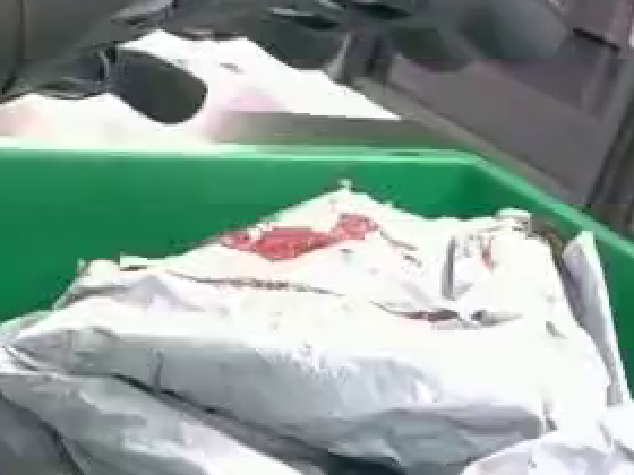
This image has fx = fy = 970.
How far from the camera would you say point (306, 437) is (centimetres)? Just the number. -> 26.7
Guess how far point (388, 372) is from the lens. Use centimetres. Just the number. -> 26.3
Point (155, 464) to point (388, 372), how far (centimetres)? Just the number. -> 6.7
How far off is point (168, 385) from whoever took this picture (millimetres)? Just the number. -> 265
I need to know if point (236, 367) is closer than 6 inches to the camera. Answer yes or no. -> no
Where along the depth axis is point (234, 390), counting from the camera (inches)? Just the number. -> 10.4
